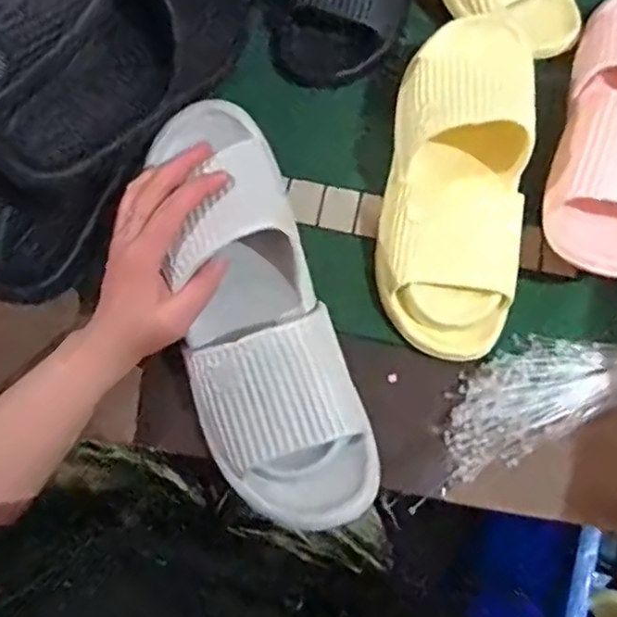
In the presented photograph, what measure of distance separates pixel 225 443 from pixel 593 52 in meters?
0.43

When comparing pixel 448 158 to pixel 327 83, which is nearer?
pixel 448 158

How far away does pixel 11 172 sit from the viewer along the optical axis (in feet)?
1.59

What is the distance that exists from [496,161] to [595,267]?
0.11 m

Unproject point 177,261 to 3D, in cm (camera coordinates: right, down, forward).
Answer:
(-9.0, -3.2, 43.7)

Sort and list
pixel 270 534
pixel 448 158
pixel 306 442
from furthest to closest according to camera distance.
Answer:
pixel 270 534 → pixel 448 158 → pixel 306 442

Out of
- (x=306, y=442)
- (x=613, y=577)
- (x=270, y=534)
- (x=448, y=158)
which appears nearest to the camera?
(x=306, y=442)

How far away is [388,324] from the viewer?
19.98 inches

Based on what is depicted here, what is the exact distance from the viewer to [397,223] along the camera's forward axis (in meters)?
0.49

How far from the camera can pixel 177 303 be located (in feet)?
1.43

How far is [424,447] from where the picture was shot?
487mm

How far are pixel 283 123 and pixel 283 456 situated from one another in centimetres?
29.0

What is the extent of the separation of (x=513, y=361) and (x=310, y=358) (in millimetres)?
164

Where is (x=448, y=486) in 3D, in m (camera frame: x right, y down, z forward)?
(0.103, 0.132, 0.478)

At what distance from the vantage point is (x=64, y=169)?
1.632 feet

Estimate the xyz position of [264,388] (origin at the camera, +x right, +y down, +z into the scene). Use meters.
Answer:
(-0.030, 0.055, 0.440)

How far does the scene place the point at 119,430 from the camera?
49.2cm

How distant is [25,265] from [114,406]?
0.14m

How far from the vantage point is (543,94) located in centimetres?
56.4

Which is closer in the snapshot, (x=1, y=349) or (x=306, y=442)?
(x=306, y=442)

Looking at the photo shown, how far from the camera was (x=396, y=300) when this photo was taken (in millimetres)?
492

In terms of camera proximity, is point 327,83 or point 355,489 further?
point 327,83

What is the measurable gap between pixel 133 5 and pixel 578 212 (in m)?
0.35
